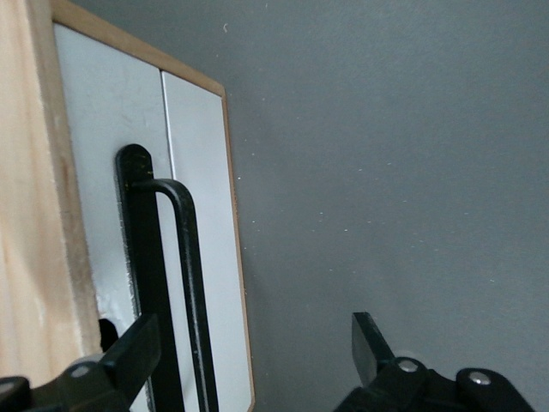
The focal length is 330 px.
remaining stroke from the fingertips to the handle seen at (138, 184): 1.3 inches.
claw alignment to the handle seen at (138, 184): Left by 2.8 inches and up by 2.9 inches.
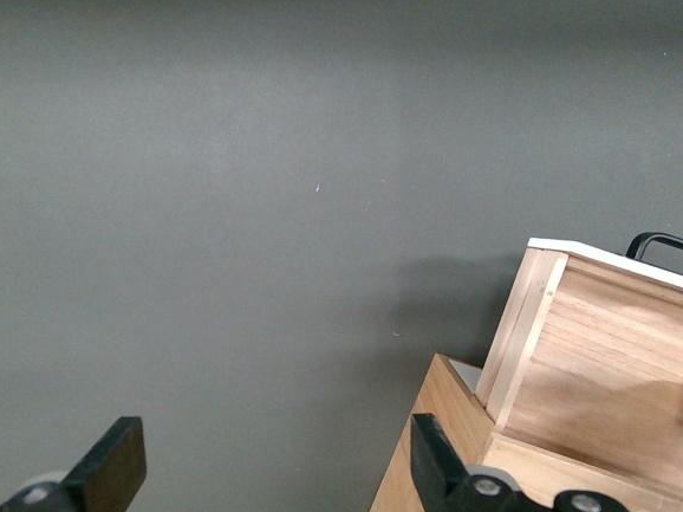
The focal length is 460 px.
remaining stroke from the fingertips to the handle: 9.6 inches.
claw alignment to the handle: Right by 12.0 inches and up by 2.7 inches.
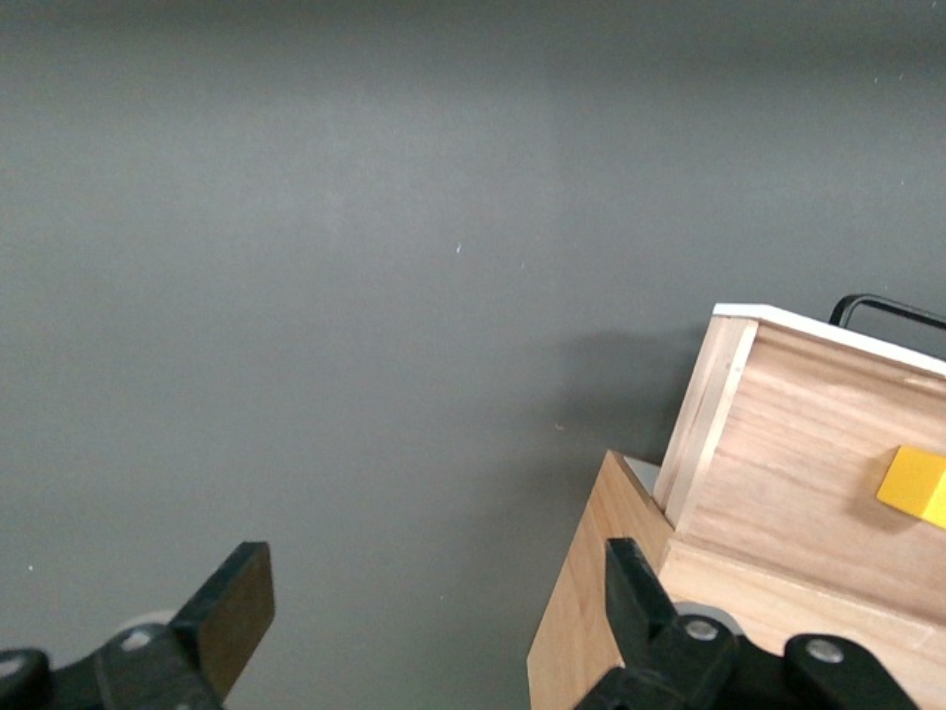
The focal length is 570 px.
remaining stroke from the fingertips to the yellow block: 10.5 inches.
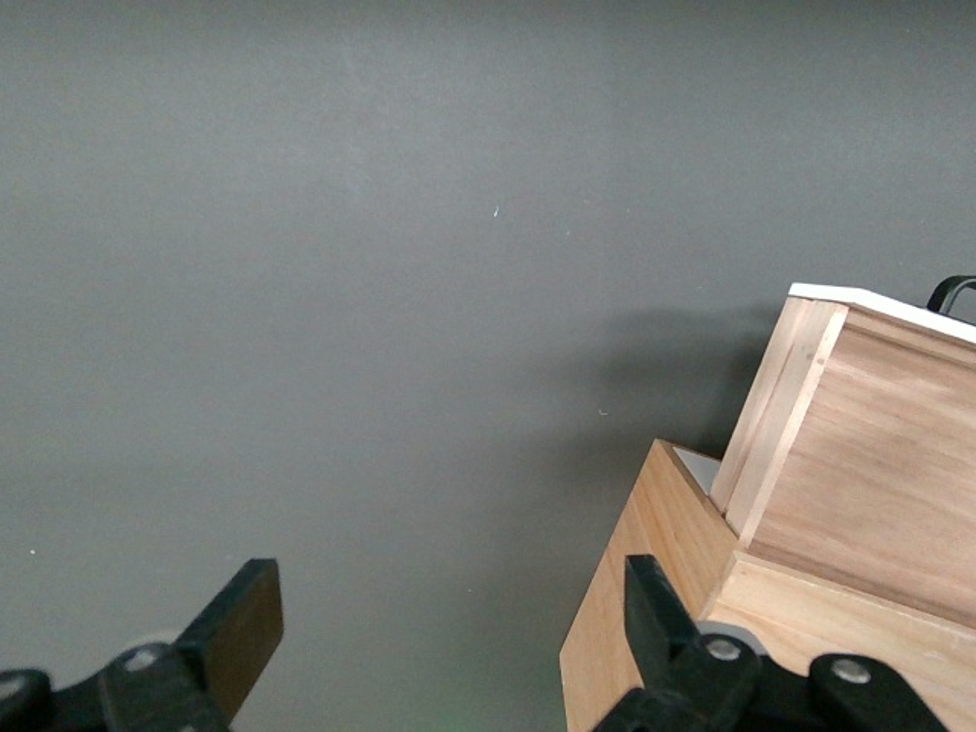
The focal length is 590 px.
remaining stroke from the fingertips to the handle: 8.5 inches.
